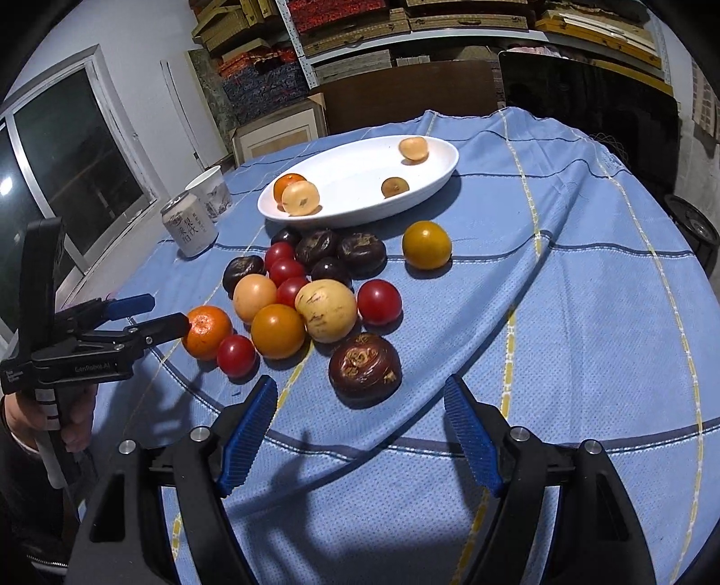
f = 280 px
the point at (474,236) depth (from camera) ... 22.4cm
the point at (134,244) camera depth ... 103.6cm
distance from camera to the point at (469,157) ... 33.2cm
